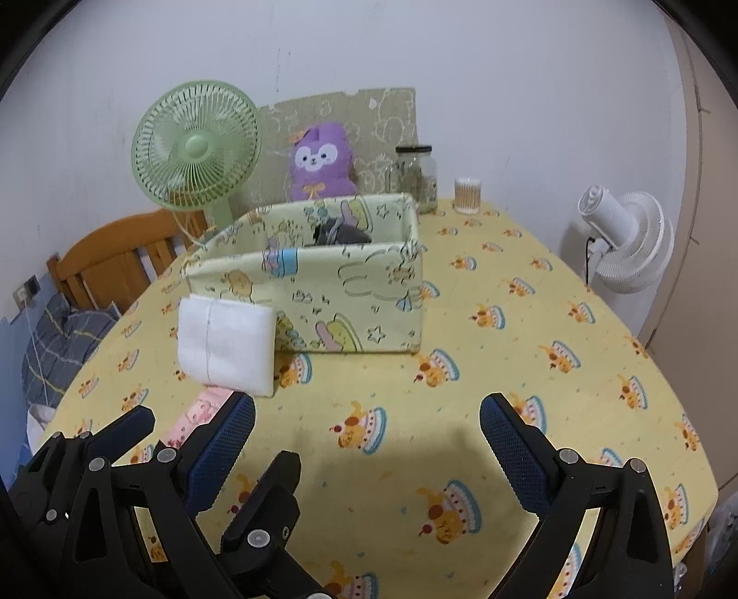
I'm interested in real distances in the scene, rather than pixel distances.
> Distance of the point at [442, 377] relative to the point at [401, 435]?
2.4 in.
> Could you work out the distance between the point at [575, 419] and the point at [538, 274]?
8.7 in.
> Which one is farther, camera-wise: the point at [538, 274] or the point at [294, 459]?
The point at [538, 274].
